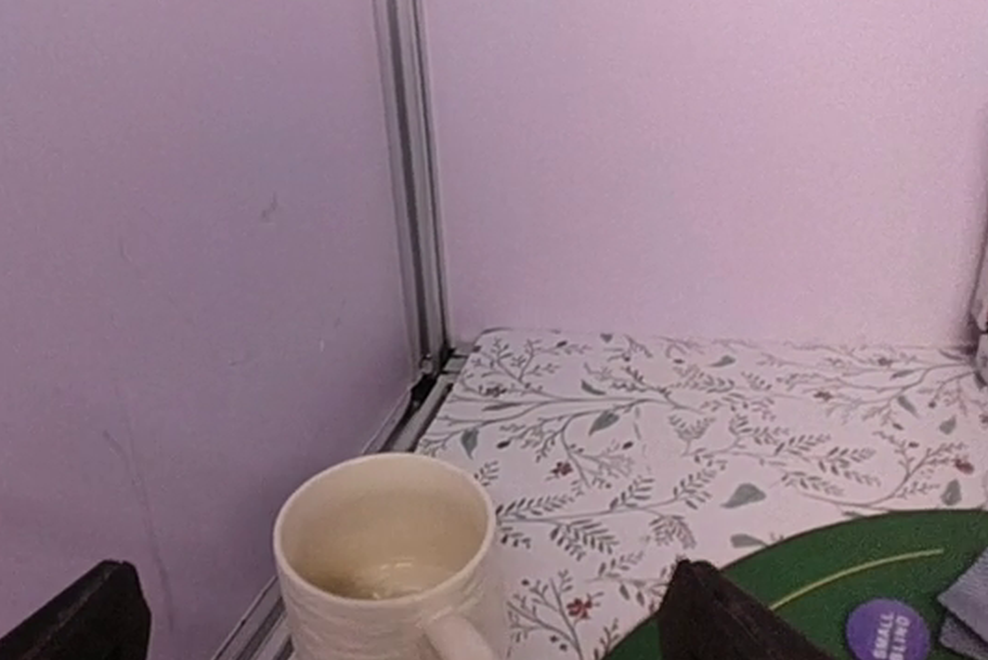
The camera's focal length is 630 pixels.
The estimated depth of the white mug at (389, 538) from the camera is 288 millimetres.
The off-center distance of the white mug from the gripper centerline is 7 millimetres left.
